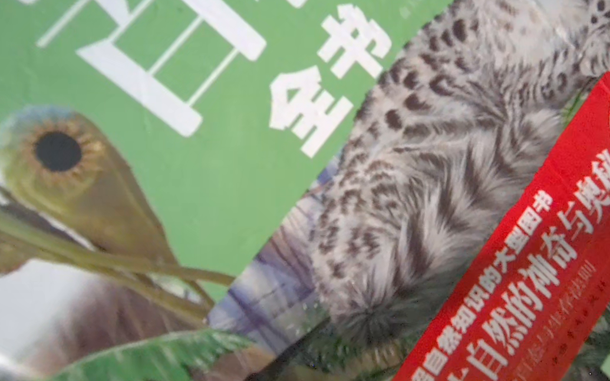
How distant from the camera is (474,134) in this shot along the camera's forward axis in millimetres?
99

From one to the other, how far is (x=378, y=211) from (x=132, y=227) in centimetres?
5.3

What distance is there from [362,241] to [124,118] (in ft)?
0.186

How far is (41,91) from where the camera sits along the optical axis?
9.2 centimetres

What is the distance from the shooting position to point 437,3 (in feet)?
0.317

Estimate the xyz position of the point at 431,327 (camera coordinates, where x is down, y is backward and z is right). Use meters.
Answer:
(0.034, -0.103, 0.034)

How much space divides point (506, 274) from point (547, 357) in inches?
1.21

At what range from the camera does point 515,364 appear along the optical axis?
0.108m

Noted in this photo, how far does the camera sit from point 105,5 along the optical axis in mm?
92

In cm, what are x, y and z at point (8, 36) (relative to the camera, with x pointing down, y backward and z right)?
(-2.7, -9.0, -5.2)

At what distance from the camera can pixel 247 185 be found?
0.098m

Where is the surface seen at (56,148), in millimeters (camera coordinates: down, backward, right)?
(-8, -93, -45)

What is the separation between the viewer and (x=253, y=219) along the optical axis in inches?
3.86

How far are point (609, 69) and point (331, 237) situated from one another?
0.097 metres

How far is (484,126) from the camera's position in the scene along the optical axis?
0.099m

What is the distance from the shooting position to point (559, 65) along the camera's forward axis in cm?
10.0

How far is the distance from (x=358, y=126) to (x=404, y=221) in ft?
0.083
